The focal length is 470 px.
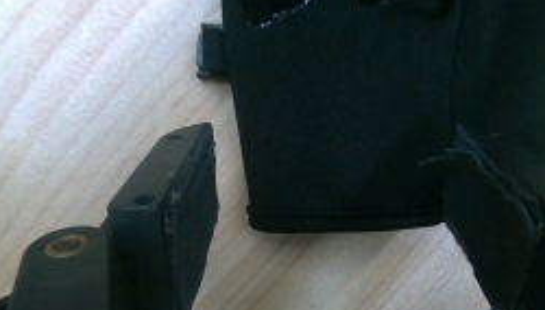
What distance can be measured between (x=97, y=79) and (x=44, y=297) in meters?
0.074

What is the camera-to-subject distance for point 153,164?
0.086 meters

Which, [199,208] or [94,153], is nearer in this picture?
[199,208]

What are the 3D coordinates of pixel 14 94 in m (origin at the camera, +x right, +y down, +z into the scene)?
(-0.065, -0.015, 0.123)

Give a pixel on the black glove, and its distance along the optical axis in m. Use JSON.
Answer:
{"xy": [404, 70], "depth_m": 0.109}

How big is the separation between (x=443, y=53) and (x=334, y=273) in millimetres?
61

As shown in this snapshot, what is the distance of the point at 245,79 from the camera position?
0.363 feet

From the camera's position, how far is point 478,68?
111mm

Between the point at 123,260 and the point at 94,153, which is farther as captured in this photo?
the point at 94,153

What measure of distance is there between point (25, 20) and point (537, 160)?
0.123 metres

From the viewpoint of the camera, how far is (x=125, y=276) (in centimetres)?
7.4

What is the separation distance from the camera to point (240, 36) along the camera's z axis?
111 millimetres

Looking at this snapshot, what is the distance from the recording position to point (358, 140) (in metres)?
0.109

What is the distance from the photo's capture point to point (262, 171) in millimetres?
110

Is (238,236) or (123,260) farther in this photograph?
(238,236)

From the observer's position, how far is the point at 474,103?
10.2 centimetres

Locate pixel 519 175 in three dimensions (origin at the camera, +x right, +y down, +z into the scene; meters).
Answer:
(0.042, 0.003, 0.077)

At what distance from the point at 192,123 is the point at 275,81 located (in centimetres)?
2.6
